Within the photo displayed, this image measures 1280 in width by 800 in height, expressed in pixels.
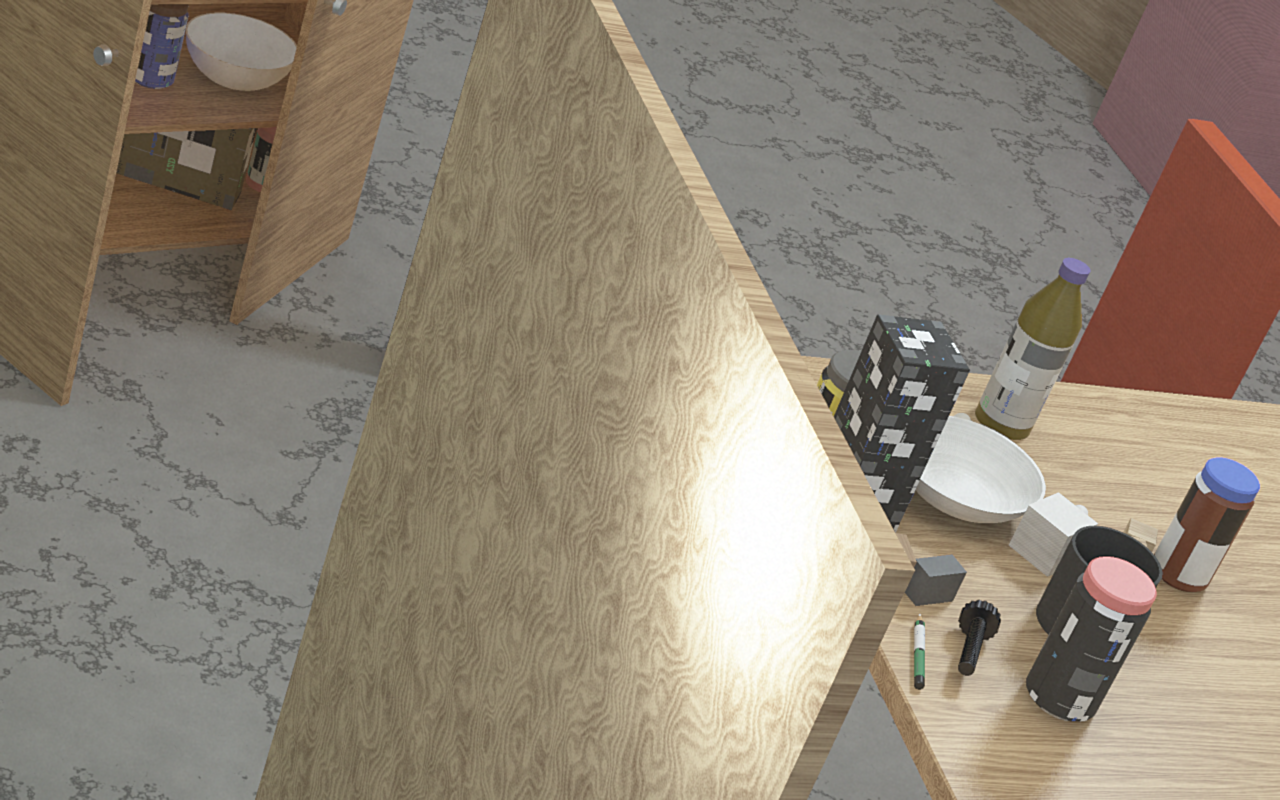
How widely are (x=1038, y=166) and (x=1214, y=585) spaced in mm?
2768

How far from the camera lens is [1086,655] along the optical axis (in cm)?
206.7

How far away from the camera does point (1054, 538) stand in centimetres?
228.1

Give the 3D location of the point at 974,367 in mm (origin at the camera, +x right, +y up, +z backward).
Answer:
(606, 59, -4236)

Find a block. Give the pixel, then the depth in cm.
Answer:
(935, 580), 217.8 cm

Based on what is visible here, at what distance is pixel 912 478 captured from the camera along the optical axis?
2.234 m

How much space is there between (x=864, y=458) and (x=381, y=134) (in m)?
2.253

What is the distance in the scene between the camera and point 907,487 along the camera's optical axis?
7.349 ft

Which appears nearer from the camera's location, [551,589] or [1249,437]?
[551,589]

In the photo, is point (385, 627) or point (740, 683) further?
point (385, 627)

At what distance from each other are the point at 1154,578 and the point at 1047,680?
7.08 inches

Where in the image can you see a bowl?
(979,475)

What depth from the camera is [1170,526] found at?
7.683 ft

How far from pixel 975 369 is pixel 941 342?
6.769 feet

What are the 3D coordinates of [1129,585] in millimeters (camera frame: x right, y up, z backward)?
(431, -163, -2056)

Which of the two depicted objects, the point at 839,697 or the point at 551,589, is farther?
the point at 551,589

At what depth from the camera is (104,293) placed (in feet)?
11.819

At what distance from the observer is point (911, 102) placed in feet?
16.787

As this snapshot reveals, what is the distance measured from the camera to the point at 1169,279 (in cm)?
389.1
